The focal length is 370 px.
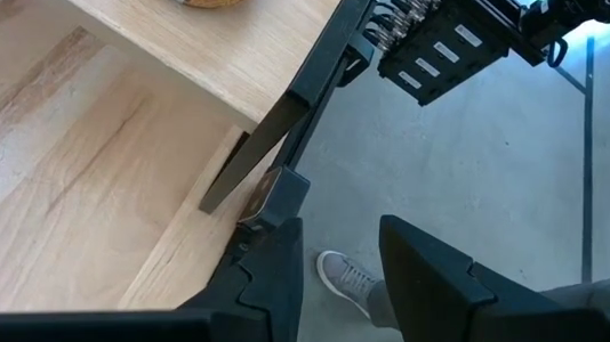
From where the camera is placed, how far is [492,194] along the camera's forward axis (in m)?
1.728

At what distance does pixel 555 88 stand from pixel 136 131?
270.3 cm

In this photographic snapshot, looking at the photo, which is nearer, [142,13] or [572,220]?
[142,13]

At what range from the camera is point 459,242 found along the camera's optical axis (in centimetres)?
154.6

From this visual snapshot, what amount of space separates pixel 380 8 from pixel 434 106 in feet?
4.013

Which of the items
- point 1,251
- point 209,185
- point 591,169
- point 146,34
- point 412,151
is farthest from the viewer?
point 591,169

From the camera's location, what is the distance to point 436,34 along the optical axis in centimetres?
57.6

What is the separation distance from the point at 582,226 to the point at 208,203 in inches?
90.53

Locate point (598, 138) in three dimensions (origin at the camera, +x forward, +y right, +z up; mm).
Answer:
(2323, 1862, 208)

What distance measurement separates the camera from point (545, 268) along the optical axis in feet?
5.647

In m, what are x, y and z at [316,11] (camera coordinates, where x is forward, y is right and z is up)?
(0.194, 0.006, 0.084)

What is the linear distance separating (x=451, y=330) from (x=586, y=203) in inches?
98.76

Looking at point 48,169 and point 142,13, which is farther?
point 48,169

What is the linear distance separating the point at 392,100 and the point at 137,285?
5.032 ft

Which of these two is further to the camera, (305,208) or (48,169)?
(305,208)

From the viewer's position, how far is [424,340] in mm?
78

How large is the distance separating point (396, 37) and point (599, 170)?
2258 mm

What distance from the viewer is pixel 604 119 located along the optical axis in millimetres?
2447

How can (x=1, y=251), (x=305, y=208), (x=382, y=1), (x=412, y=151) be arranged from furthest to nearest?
(x=412, y=151)
(x=305, y=208)
(x=382, y=1)
(x=1, y=251)

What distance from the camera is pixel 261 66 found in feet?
0.557

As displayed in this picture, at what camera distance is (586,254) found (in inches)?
74.52

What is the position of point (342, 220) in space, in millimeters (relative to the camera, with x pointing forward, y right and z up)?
(1343, 134, -179)

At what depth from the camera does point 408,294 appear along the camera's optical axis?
0.085 m
